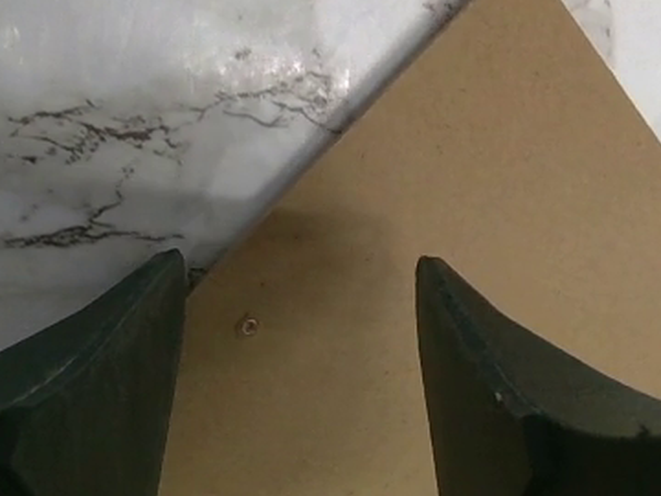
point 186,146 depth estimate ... 15 centimetres.
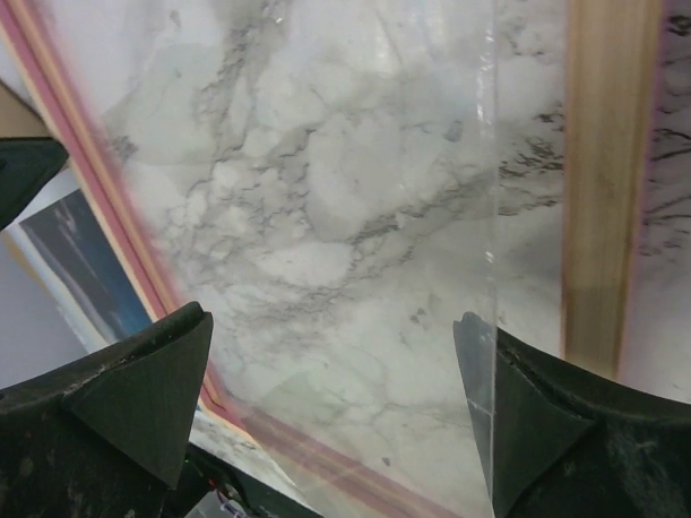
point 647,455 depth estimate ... 5 centimetres.
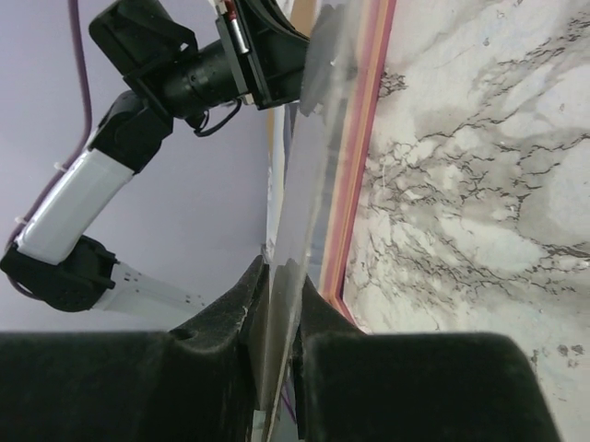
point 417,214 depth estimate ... 27 centimetres.
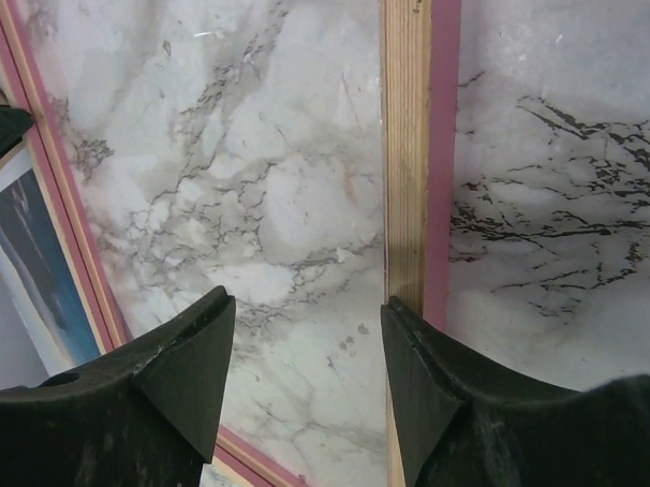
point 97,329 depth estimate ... 39 centimetres.
